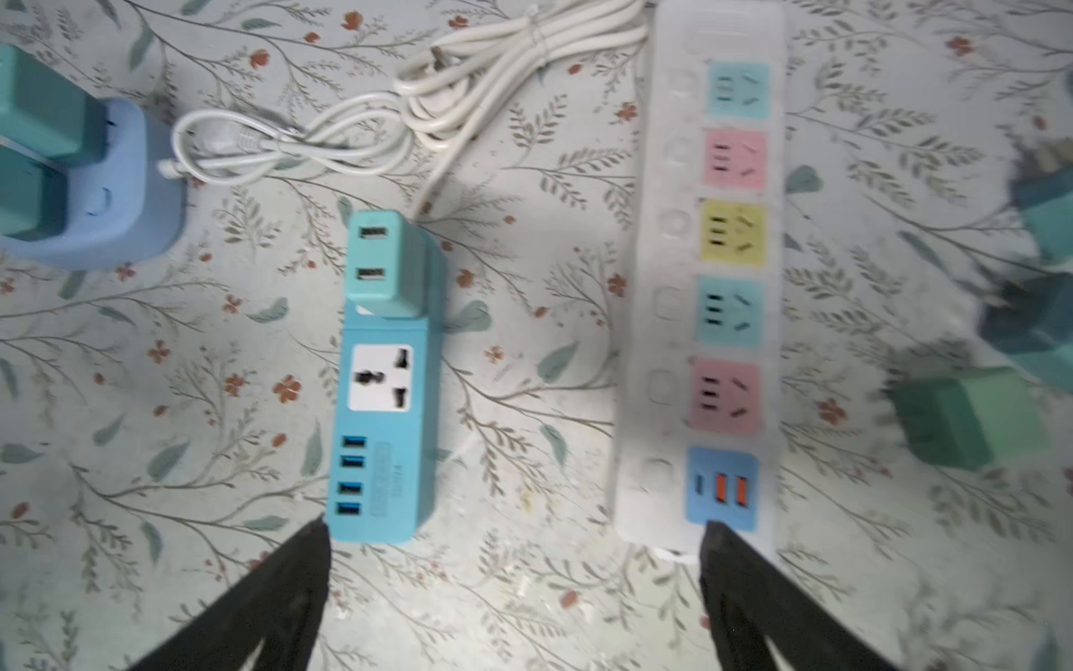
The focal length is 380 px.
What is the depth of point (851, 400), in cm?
21.6
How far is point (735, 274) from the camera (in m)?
0.202
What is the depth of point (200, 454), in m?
0.234
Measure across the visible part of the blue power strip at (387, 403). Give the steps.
Physical span ≈ 15.2 cm
Edges: (377, 543), (402, 216)
Span in pixels = √((402 − 377)² + (543 − 216)²) = 328 px
